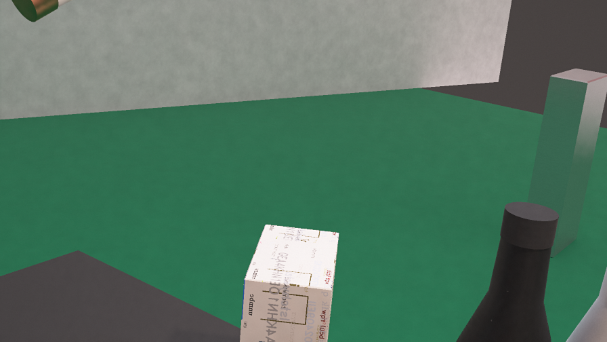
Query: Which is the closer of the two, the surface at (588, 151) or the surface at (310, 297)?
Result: The surface at (310, 297).
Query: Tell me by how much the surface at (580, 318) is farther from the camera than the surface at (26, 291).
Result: 1440 millimetres.
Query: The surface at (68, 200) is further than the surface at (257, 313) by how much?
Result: 2231 millimetres.
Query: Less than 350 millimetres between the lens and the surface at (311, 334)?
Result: No.
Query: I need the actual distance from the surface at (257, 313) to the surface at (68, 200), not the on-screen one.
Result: 2374 millimetres.
